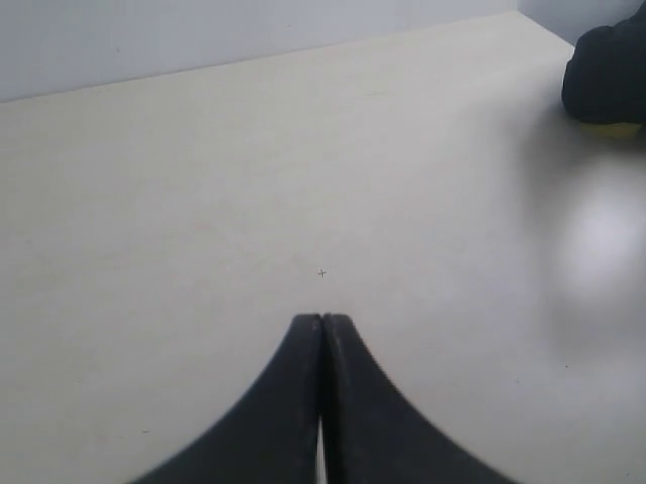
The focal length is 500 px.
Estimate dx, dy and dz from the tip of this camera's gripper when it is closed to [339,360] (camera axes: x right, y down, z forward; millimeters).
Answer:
(2, -6, -27)

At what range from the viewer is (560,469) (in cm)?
40.8

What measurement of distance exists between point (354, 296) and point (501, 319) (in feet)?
0.489

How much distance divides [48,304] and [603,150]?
2.421ft

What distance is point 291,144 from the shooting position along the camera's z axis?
0.628 m

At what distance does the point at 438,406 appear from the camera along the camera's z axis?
42.7 cm

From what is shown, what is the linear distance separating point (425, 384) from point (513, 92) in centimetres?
55.8

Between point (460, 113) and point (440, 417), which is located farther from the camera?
point (460, 113)

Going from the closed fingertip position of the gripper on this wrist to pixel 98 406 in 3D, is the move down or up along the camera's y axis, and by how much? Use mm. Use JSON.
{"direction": "down", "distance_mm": 111}

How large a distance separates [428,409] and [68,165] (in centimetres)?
44.3

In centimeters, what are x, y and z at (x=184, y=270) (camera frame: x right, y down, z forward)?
(-13.1, 4.9, 47.7)

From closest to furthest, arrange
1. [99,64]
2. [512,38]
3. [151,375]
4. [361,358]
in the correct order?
1. [361,358]
2. [151,375]
3. [99,64]
4. [512,38]

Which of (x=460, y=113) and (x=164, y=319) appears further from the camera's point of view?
(x=460, y=113)

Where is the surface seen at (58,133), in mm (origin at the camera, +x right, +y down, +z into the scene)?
(-301, -99, 575)

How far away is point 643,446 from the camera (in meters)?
0.433

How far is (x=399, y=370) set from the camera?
443mm

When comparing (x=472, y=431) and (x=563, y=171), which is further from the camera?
(x=563, y=171)

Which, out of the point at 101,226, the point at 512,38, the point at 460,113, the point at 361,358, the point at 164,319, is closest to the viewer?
the point at 361,358

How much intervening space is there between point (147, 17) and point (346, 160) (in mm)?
299

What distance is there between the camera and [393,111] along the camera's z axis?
717mm

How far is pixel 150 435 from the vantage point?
37.6cm

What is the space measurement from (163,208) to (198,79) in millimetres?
246

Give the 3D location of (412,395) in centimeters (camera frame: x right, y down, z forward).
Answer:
(7.9, 15.2, 43.0)

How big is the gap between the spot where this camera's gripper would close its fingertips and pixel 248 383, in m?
0.317

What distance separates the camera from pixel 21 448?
14.03 inches

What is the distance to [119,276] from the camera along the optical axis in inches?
18.18

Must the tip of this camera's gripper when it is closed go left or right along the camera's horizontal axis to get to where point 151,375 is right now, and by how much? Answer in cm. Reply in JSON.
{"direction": "left", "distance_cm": 13.8}
